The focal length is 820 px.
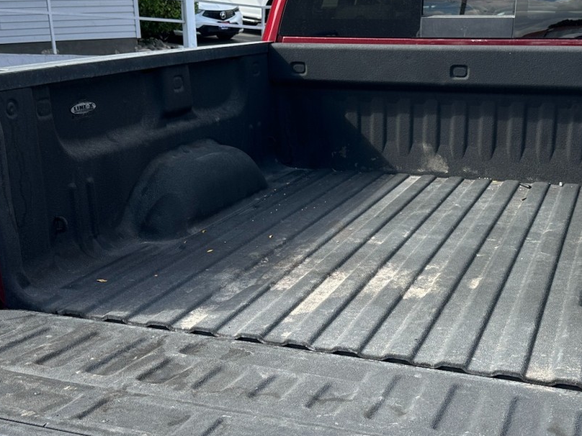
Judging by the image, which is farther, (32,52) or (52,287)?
(32,52)

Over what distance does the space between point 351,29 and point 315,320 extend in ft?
7.15

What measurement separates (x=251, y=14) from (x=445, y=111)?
16.5 meters

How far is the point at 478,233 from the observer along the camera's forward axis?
3.47 meters

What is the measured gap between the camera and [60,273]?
304cm

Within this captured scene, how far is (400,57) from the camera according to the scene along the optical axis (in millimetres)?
4193

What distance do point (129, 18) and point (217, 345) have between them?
15302mm

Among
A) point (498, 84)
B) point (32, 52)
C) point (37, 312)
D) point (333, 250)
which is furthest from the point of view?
point (32, 52)

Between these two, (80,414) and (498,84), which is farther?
(498,84)

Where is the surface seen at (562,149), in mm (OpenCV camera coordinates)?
(1375, -349, 4079)

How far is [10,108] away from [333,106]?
2.05 meters

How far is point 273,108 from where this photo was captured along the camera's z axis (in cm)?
458

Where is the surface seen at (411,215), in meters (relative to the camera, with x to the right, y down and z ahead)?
(0.56, -0.01, 3.76)

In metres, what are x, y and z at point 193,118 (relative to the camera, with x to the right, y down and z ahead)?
(-0.45, -0.46, 3.89)

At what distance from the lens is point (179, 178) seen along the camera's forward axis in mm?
3628

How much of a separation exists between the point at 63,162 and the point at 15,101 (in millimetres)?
332

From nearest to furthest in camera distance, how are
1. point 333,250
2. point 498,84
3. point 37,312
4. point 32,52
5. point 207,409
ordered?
point 207,409 < point 37,312 < point 333,250 < point 498,84 < point 32,52

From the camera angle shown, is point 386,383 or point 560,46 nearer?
point 386,383

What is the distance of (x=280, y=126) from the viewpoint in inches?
181

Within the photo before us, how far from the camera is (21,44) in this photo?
16.1m

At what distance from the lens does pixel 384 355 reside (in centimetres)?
240

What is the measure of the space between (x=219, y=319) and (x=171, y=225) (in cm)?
91

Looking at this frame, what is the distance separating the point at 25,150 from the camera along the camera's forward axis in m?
2.87
